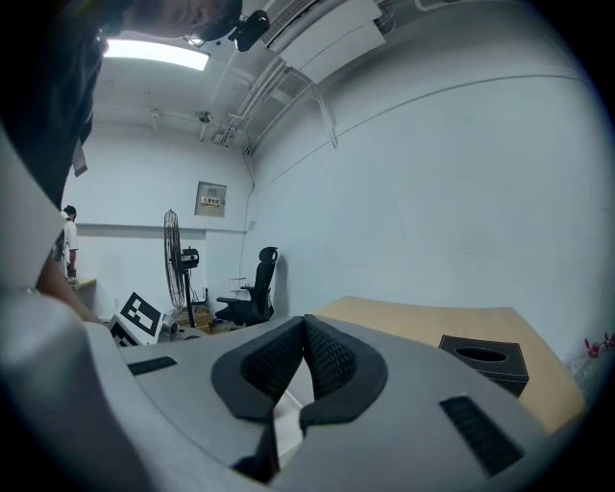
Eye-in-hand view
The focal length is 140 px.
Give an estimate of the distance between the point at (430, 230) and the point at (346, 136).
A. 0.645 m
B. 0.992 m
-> B
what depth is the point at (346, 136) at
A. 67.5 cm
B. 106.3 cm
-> B
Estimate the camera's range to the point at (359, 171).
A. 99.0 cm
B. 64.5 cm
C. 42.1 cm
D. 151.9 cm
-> A
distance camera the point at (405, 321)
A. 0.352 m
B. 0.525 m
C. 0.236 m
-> B
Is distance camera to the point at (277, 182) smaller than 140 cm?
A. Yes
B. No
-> B
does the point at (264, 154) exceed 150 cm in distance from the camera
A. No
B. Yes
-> B
